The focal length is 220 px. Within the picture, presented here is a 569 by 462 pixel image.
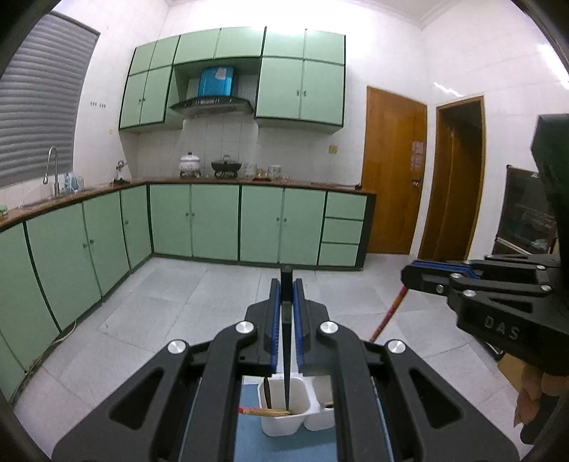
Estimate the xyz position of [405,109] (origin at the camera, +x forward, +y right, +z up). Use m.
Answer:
(2.085, 1.486, 1.534)

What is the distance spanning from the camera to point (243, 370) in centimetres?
6.6

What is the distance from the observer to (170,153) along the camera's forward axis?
7.134 feet

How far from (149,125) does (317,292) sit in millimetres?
2302

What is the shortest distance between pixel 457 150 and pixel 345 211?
1.944 metres

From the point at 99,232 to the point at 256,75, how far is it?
216.1 centimetres

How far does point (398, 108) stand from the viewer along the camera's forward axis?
2.084 meters

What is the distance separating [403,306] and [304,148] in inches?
72.03

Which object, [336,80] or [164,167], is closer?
[336,80]

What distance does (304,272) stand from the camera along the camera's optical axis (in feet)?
6.531

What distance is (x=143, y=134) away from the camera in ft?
6.811

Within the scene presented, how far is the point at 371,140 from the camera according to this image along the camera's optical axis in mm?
2209

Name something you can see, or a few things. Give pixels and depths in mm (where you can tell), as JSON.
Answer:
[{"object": "black chopstick", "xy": [286, 348]}, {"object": "white two-part holder", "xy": [281, 425]}, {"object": "wooden chopstick", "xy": [265, 411], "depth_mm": 213}, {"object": "dark cabinet", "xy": [526, 210]}]

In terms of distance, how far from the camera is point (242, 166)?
2.086 metres

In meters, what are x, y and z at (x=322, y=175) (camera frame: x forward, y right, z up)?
(2.318, 0.399, 0.638)

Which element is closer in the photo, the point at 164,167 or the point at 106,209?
the point at 106,209

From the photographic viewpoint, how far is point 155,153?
216.1 centimetres

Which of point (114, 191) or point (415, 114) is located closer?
point (114, 191)
